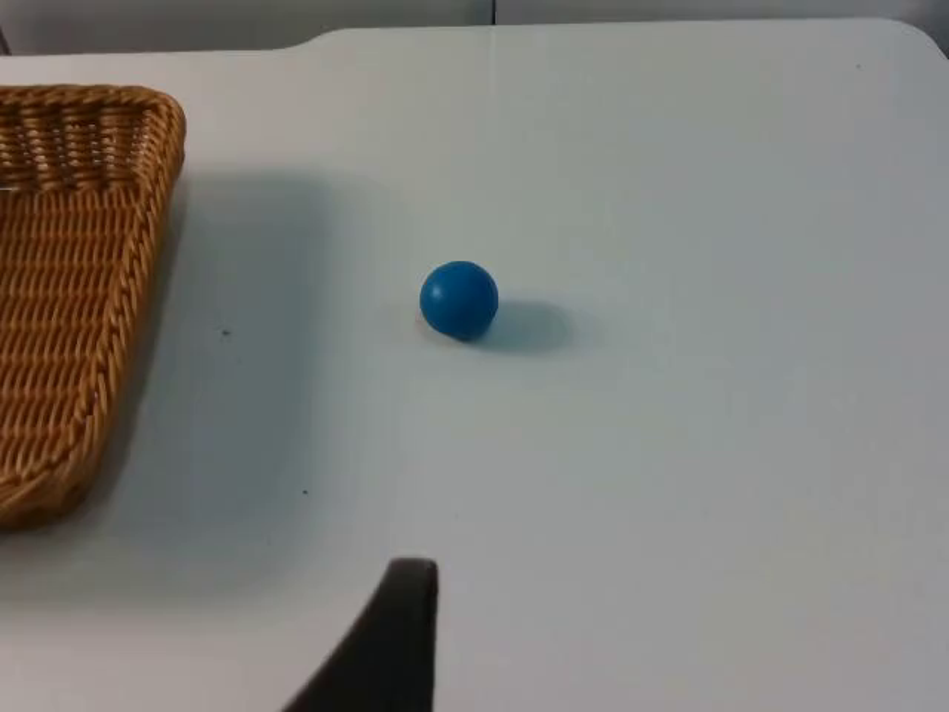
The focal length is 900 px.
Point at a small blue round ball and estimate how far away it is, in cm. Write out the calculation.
Position in the image: (457, 300)
Edge pixels: (425, 282), (494, 316)
Apparent span = √((494 − 425)² + (316 − 282)²) = 77 px
Actual span ≈ 4.3 cm
Distance = focal length × actual span ÷ apparent span = 900 × 4.3 ÷ 77 = 50.3 cm
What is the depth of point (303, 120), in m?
0.654
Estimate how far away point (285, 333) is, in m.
0.520
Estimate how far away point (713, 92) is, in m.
0.689
